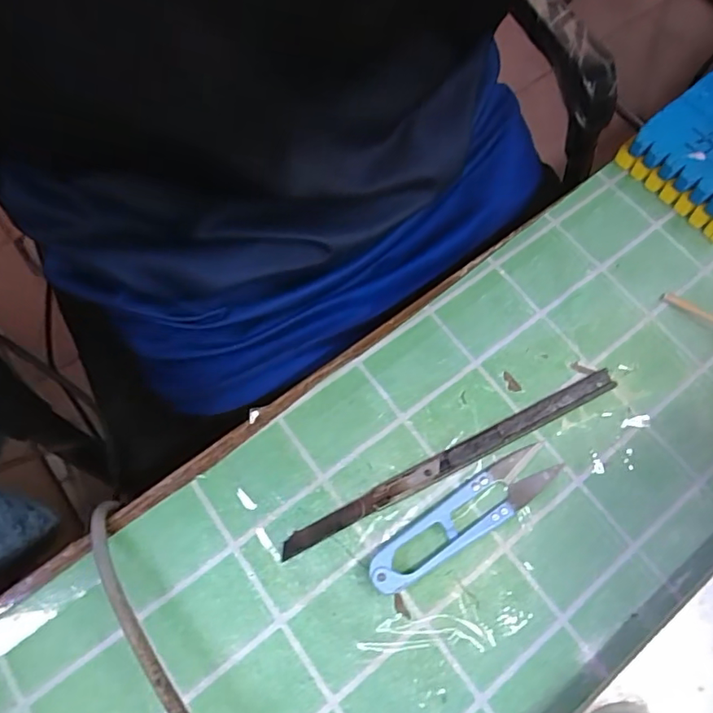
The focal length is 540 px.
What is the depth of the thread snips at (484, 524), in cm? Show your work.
Edge pixels: (378, 591), (559, 465)
Real size ≈ 10.1 cm
Apparent size = √((559 − 378)² + (591 − 465)²) = 221 px
Distance from the camera = focal length × real size / apparent size = 540 × 10.1 / 221 = 24.7 cm
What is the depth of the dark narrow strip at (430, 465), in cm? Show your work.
Edge pixels: (281, 549), (611, 377)
Real size ≈ 17.9 cm
Apparent size = √((611 − 281)² + (549 − 377)²) = 372 px
Distance from the camera = focal length × real size / apparent size = 540 × 17.9 / 372 = 26.0 cm
